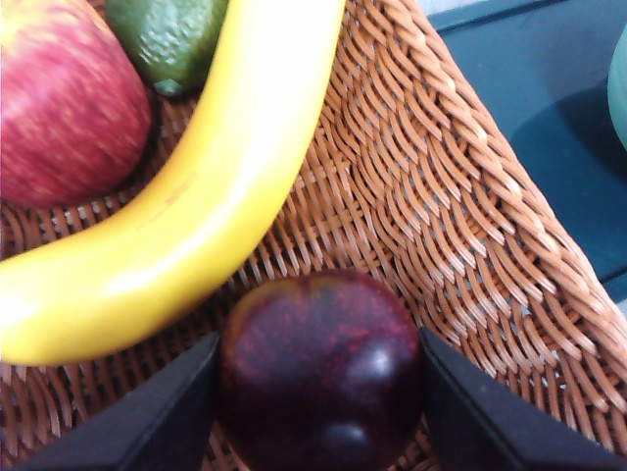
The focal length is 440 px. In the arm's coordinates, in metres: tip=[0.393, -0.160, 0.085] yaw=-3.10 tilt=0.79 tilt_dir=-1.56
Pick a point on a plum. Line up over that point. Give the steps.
Plum: pixel (320, 373)
Going straight down, the gripper lands at: (324, 343)
Offset right in the image ~ -0.001 m
Offset up in the image ~ -0.011 m
Image right, in the arm's axes = (cos(yaw), sin(yaw)) = (cos(-3.10), sin(-3.10)) = (-0.999, -0.042)
Image up, in the arm's axes = (-sin(yaw), cos(yaw)) = (0.042, -0.999)
Move = offset right * image right + offset up * image up = -0.001 * (-0.999, -0.042) + (-0.011) * (0.042, -0.999) = (0.001, 0.011) m
Target = tip + move = (0.393, -0.160) + (0.001, 0.011) = (0.394, -0.149) m
Length of the move = sqrt(0.001**2 + 0.011**2) = 0.011 m
Lined up already (within 0.02 m)? 0.011 < 0.02, so yes
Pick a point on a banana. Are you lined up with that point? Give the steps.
Banana: pixel (177, 206)
Going straight down, the gripper lands at: (324, 343)
Offset right in the image ~ -0.044 m
Offset up in the image ~ 0.041 m
Image right, in the arm's axes = (cos(yaw), sin(yaw)) = (cos(-3.10), sin(-3.10)) = (-0.999, -0.042)
Image up, in the arm's axes = (-sin(yaw), cos(yaw)) = (0.042, -0.999)
Move = offset right * image right + offset up * image up = -0.044 * (-0.999, -0.042) + 0.041 * (0.042, -0.999) = (0.046, -0.039) m
Target = tip + move = (0.393, -0.160) + (0.046, -0.039) = (0.439, -0.199) m
Length of the move = sqrt(0.046**2 + (-0.039)**2) = 0.060 m
Lined up (within 0.02 m)? 0.060 >= 0.02, so no
